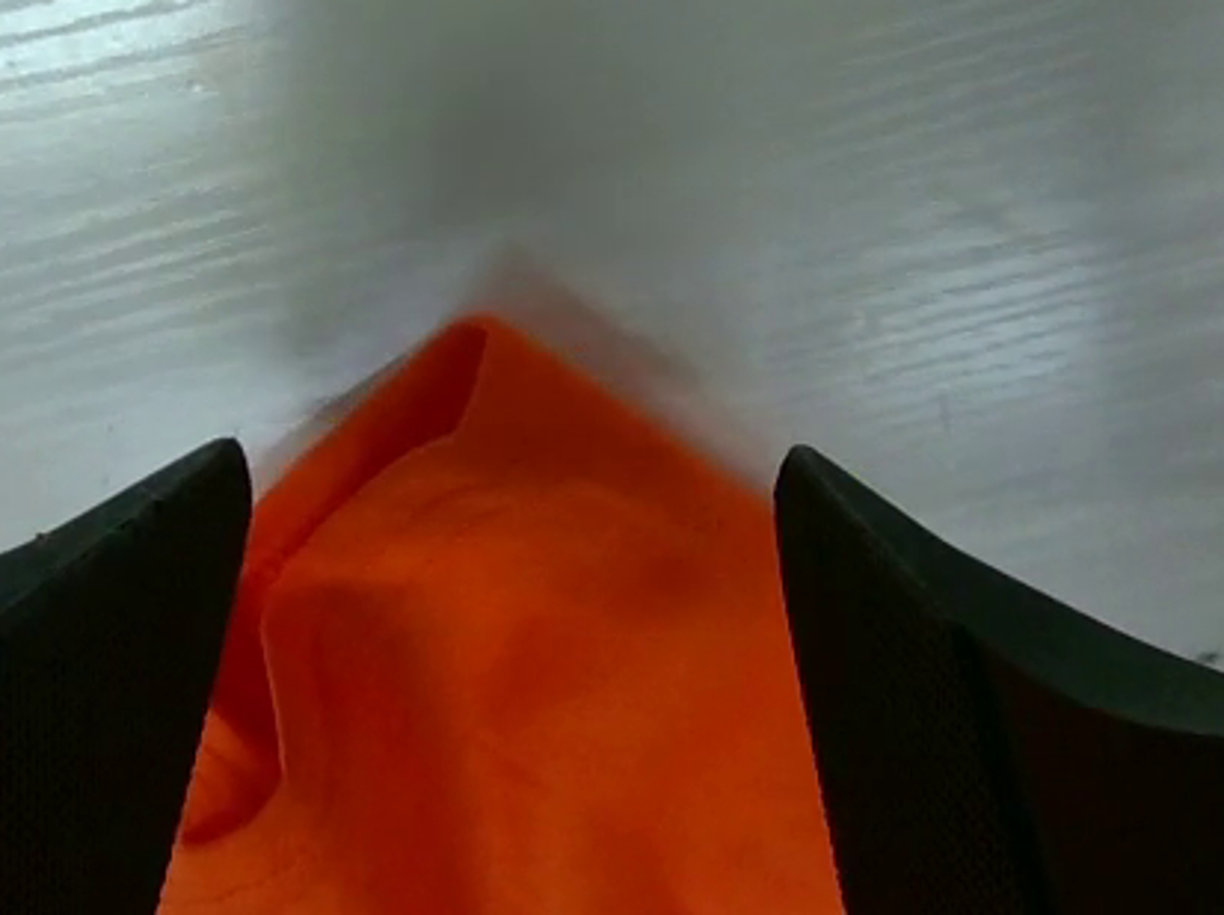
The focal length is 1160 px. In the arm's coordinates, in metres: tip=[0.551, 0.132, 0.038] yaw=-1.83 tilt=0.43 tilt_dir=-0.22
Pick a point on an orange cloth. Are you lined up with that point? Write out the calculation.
Orange cloth: at (505, 800)
Spot straight below the gripper: (524, 413)
Error right in the image ≈ -0.004 m
Error up in the image ≈ -0.070 m
Image right, in the arm's axes = (cos(yaw), sin(yaw)) = (cos(-1.83), sin(-1.83)) = (-0.256, -0.967)
Image up, in the arm's axes = (-sin(yaw), cos(yaw)) = (0.967, -0.256)
Move = error right · image right + error up · image up = -0.004 · (-0.256, -0.967) + (-0.070) · (0.967, -0.256) = (-0.067, 0.022) m
Goal = tip + move = (0.551, 0.132) + (-0.067, 0.022) = (0.484, 0.154) m
Distance to move = √((-0.067)² + 0.022²) = 0.071 m
Lined up (within 0.02 m)? 0.071 ≥ 0.02, so no
